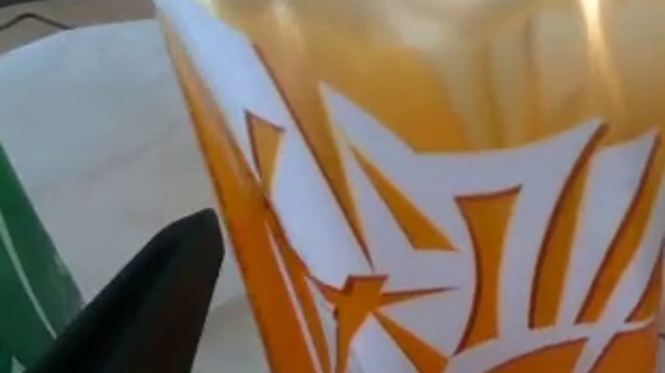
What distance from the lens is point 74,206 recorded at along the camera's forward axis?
0.763ft

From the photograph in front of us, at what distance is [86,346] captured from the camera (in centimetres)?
9.1

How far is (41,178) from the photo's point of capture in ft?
0.799

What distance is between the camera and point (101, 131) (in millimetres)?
260

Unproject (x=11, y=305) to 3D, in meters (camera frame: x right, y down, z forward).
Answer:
(-0.056, 0.022, 0.135)

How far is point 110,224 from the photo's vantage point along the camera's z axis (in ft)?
0.736

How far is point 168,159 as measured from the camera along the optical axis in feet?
0.808

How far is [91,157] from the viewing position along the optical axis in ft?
0.823

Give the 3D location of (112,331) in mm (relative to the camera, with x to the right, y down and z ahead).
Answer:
(-28, 19, 95)

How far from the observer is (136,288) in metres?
0.102

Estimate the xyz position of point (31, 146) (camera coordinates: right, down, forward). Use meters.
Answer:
(-0.096, -0.012, 0.252)

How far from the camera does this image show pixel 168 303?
0.332ft
